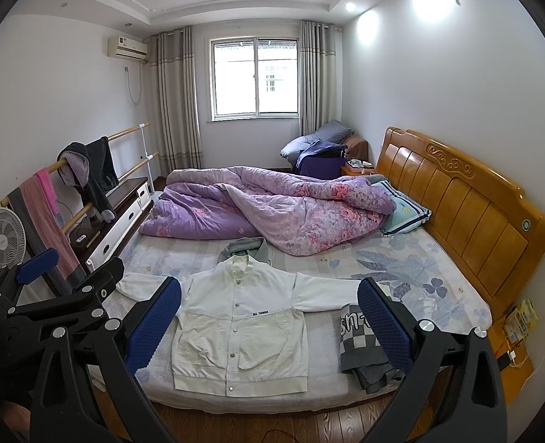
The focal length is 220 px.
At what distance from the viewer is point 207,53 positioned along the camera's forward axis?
2.328 meters

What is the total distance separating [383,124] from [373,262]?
1.573m

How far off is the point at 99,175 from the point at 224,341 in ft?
5.487

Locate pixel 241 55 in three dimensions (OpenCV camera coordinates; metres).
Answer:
(-0.420, -2.322, 2.459)

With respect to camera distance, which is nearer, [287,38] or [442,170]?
[442,170]

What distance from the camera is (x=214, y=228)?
1.181 m

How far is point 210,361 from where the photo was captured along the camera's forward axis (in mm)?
583

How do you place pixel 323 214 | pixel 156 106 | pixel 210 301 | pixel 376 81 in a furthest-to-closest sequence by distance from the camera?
pixel 156 106
pixel 376 81
pixel 323 214
pixel 210 301

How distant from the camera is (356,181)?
122.5 cm

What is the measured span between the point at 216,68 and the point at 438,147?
2905mm

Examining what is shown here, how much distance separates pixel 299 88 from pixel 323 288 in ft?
9.104

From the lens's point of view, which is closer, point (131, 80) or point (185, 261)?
point (185, 261)

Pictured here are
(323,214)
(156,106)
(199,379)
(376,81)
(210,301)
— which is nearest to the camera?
(199,379)

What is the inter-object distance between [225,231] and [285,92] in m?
2.524

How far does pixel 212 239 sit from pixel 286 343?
71.5 cm

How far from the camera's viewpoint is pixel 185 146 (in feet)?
9.704

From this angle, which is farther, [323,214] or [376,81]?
[376,81]

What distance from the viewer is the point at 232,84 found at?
8.860ft

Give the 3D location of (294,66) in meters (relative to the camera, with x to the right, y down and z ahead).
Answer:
(0.329, -2.199, 2.583)

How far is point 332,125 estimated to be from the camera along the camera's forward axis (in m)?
2.681

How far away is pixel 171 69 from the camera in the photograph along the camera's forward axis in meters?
2.317

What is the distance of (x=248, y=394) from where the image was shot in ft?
1.685

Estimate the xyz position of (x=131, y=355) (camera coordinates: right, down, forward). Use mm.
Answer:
(-62, 59, 70)
